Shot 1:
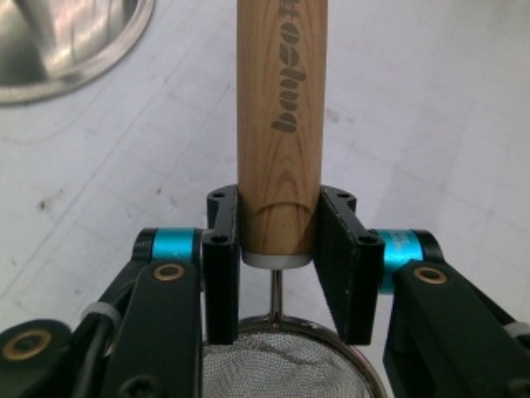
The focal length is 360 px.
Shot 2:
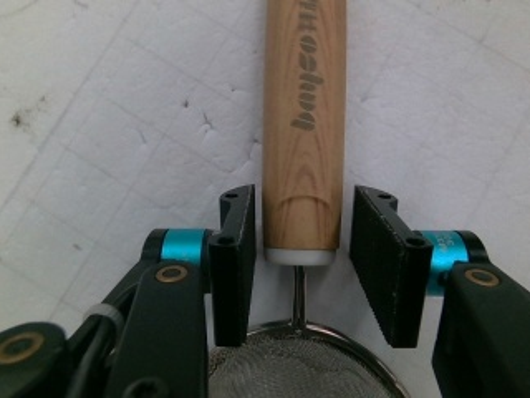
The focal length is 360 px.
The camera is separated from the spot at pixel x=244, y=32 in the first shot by 3 inches.
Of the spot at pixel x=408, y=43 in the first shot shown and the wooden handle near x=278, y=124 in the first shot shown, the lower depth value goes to the wooden handle near x=278, y=124 in the first shot shown.
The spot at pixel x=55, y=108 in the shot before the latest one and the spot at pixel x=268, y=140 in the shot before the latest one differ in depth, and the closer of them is the spot at pixel x=268, y=140 in the shot before the latest one.
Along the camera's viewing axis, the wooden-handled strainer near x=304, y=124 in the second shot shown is 3 inches out.
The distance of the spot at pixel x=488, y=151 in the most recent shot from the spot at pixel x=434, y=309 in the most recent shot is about 2 inches.
